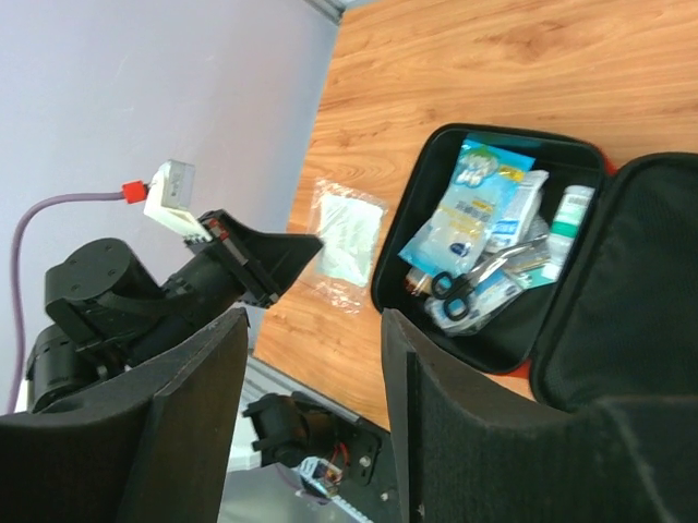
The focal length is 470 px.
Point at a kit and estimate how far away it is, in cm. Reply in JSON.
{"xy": [661, 318], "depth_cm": 39.1}
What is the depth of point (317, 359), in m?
0.778
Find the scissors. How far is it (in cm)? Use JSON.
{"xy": [453, 288], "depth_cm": 55.8}
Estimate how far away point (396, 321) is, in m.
0.130
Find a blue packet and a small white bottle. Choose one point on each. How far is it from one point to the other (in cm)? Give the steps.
Blue packet: pixel (443, 250), depth ≈ 57.6 cm
Small white bottle: pixel (578, 193), depth ≈ 47.8 cm
Difference across the image ≈ 12.9 cm
Depth difference = 57.6 − 47.8 = 9.8 cm
Distance = √(difference across the image² + depth difference²) = √(12.9² + 9.8²) = 16.2 cm
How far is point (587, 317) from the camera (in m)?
0.415
